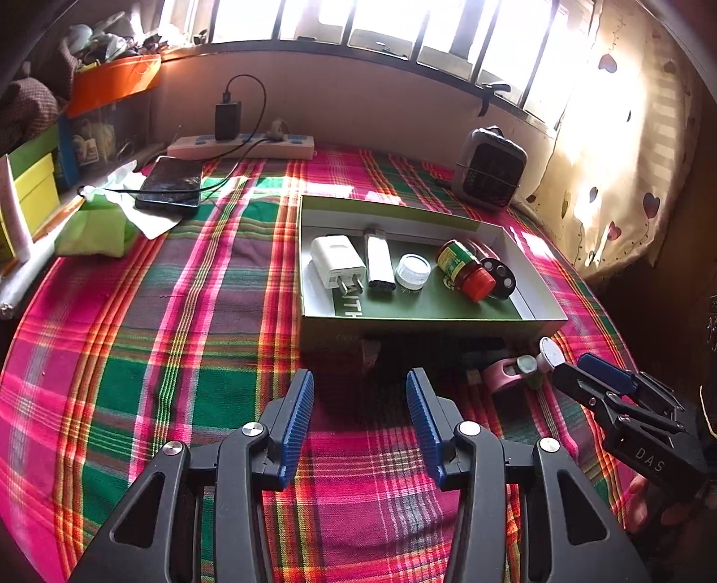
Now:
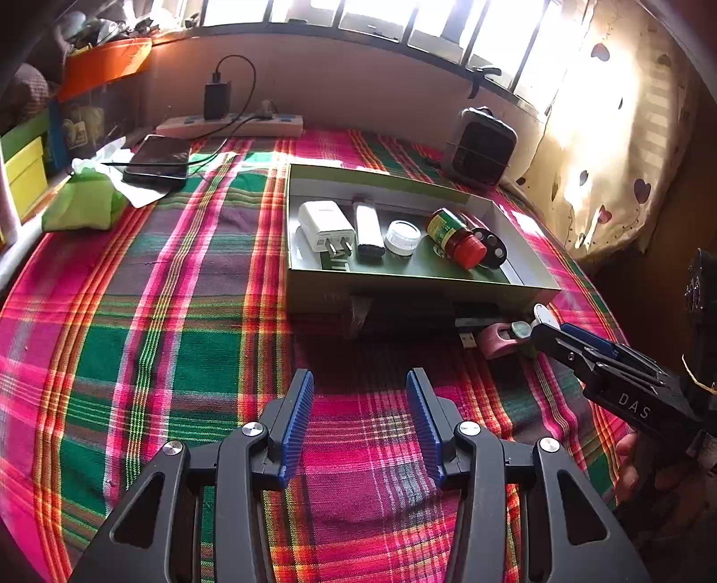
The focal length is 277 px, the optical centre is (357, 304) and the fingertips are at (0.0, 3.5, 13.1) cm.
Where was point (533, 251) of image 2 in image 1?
[542, 277]
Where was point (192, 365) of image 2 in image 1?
[210, 402]
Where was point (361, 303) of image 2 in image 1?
[372, 344]
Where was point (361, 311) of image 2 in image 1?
[371, 352]
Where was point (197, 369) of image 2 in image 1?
[215, 406]
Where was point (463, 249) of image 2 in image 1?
[473, 281]
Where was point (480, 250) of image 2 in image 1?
[489, 283]
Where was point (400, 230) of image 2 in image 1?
[411, 264]
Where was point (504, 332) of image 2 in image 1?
[509, 367]
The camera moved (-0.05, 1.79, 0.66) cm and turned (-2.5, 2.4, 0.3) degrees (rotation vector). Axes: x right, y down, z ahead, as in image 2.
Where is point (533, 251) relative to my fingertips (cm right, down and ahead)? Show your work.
Match in image 1: (542, 277)
Lens distortion: too large to triangulate
Estimated depth ≈ 24.4 cm
Right of the camera ≈ 18.3 cm
Down from the camera ≈ -5.6 cm
From the fingertips = (right, down, depth) − fingertips = (18.3, -5.6, 24.4) − (0.0, 3.5, 13.1) = (18.3, -9.1, 11.3) cm
Would closing now pinch that exact spot? no
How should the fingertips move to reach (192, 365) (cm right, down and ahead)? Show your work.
Match in image 1: (210, 402)
Lens distortion: too large to triangulate
Estimated depth ≈ 12.8 cm
Right of the camera ≈ -9.0 cm
Down from the camera ≈ 3.3 cm
From the fingertips = (right, down, depth) − fingertips = (-9.0, 3.3, 12.8) − (0.0, 3.5, 13.1) = (-9.0, -0.2, -0.3) cm
Would closing now pinch that exact spot? no
